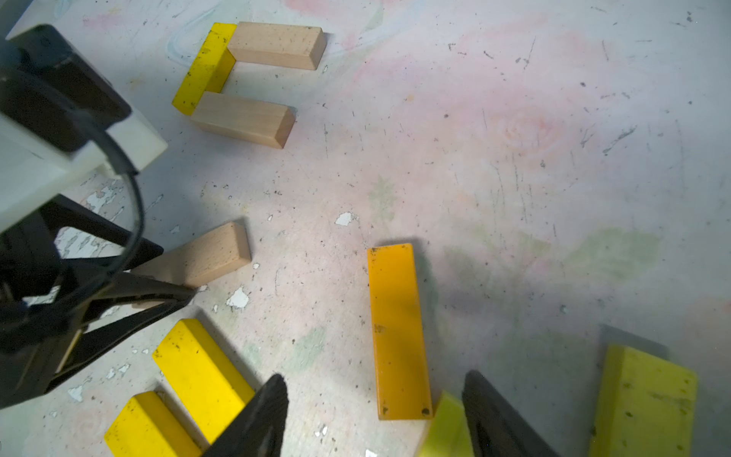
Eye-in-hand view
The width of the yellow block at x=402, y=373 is 2.9 cm.
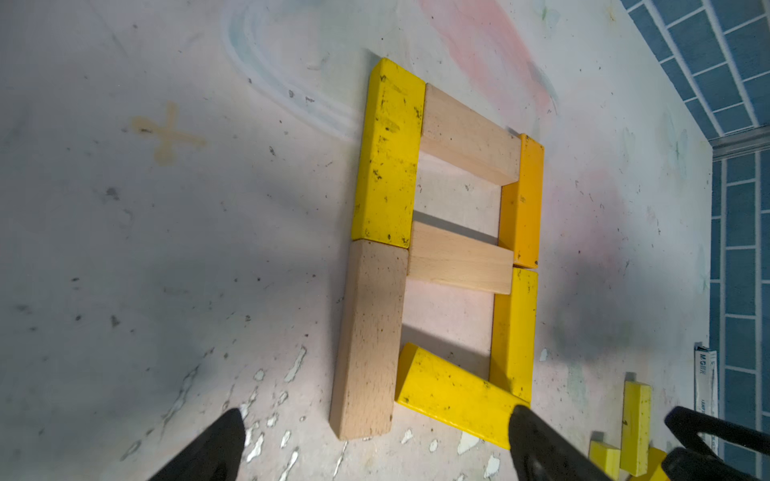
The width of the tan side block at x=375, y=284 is 3.1 cm.
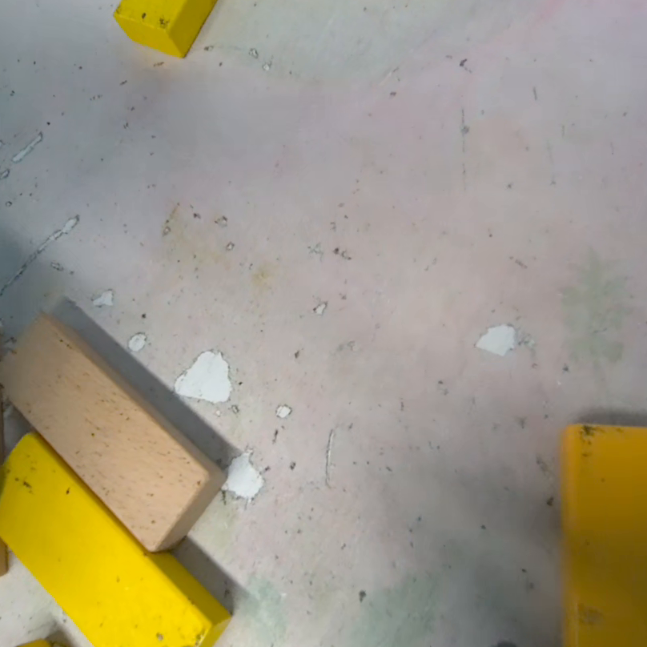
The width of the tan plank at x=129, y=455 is 3.2 cm.
